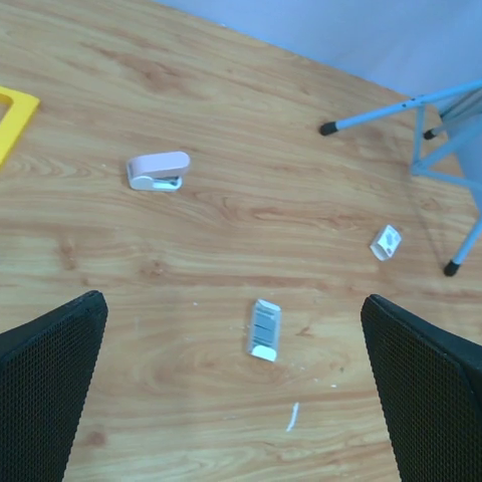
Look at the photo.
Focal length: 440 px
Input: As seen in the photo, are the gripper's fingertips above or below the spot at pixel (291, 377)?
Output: above
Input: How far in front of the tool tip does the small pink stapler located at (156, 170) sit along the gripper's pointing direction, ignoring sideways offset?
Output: 27.8cm
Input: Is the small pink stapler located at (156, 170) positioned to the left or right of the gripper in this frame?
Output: left
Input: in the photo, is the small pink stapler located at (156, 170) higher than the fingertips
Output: yes
